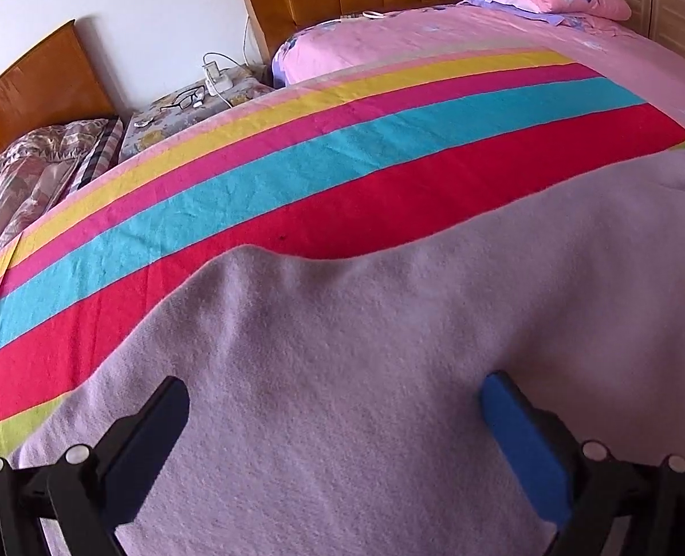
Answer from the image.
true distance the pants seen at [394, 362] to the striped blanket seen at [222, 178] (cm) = 17.4
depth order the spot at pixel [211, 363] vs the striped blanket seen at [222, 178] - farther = striped blanket seen at [222, 178]
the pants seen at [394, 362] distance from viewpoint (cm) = 11.7
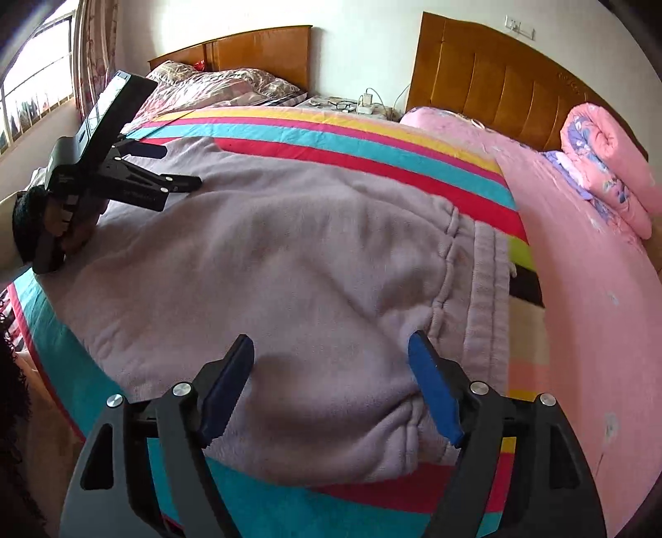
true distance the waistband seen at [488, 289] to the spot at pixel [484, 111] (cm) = 130.9
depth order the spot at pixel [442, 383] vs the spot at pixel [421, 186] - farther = spot at pixel [421, 186]
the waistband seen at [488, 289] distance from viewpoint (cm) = 15.3
